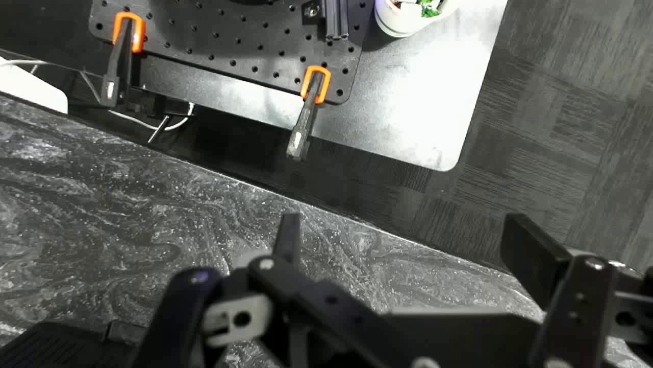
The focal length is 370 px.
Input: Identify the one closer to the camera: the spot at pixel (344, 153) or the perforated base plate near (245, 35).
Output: perforated base plate near (245, 35)
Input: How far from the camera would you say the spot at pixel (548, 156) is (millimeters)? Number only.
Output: 1457
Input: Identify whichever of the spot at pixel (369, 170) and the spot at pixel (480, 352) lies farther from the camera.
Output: spot at pixel (369, 170)
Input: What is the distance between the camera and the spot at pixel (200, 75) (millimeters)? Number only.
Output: 515
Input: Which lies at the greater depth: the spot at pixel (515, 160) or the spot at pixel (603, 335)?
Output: spot at pixel (515, 160)
